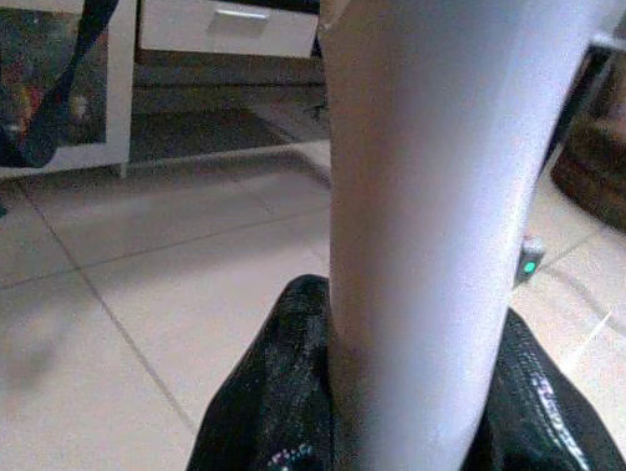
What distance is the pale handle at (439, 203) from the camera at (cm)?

~5.2 cm.

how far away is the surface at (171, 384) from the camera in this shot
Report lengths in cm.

~81.1 cm.

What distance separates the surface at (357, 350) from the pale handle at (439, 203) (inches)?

~0.8 in.

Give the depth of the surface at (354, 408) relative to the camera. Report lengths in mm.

~63 mm.

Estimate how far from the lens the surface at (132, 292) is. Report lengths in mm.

~926 mm.

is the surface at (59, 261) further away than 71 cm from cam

Yes.

